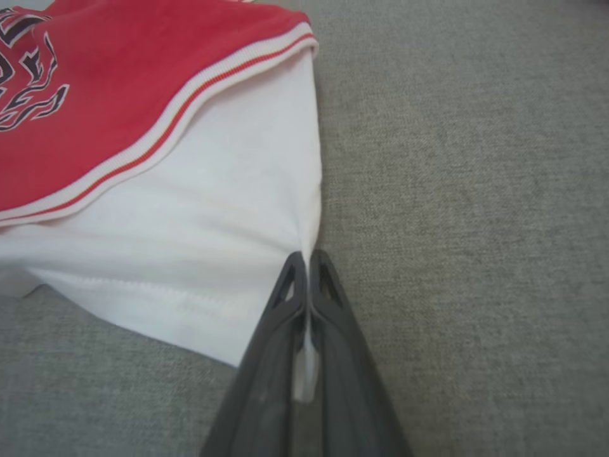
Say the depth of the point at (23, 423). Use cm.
approx. 8.8 centimeters
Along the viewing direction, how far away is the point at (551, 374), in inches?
approx. 2.8 inches
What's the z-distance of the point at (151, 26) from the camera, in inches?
approx. 6.6 inches
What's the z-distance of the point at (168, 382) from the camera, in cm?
approx. 8.8 centimeters
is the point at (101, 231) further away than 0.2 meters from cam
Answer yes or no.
no
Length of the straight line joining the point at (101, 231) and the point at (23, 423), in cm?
approx. 6.8 centimeters
